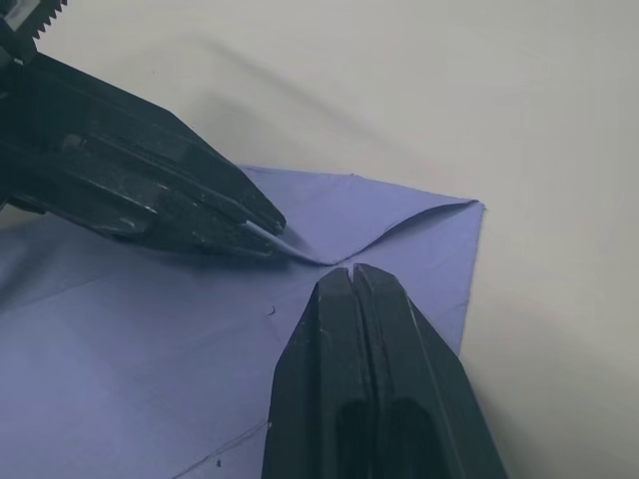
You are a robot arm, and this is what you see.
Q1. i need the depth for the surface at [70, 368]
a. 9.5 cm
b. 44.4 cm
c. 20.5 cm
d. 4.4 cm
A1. a. 9.5 cm

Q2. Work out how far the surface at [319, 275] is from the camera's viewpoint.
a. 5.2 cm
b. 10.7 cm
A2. b. 10.7 cm

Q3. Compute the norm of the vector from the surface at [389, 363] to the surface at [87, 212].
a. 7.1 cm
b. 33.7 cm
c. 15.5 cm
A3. a. 7.1 cm

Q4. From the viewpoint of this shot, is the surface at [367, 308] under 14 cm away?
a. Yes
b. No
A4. a. Yes

